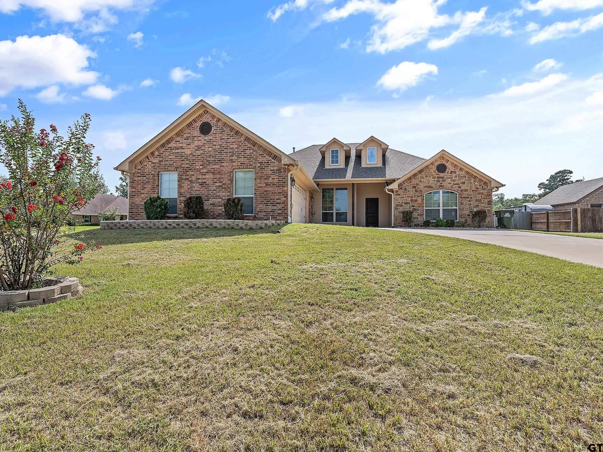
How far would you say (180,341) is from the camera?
11.4 feet

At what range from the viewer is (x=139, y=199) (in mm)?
14220

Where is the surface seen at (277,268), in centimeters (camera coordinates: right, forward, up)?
(-44, 594, -76)

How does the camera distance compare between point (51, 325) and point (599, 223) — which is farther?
point (599, 223)

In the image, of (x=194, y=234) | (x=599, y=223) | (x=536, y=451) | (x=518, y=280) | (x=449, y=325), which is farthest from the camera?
(x=599, y=223)

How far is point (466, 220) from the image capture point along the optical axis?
19.0m

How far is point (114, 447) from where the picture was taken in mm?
2209

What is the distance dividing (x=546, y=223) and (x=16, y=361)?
2361 cm

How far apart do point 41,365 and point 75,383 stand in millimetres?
536

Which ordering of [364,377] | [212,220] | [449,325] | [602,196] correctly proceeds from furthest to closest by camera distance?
[602,196] → [212,220] → [449,325] → [364,377]

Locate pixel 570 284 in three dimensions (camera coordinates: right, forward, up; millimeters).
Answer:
(4017, 5089, -876)

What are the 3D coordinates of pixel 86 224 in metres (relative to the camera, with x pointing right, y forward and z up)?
(-24.10, 36.64, 0.22)

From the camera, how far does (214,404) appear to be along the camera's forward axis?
259 centimetres

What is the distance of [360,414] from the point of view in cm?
250

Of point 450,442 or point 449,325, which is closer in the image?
point 450,442

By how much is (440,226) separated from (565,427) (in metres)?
17.4

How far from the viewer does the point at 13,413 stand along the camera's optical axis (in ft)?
8.12

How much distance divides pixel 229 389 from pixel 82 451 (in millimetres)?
1045

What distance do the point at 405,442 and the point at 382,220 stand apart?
63.7 ft

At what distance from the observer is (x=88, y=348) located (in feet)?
10.9

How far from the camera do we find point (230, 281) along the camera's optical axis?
5.23 meters

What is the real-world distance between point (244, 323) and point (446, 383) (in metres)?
2.13

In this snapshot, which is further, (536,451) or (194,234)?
(194,234)
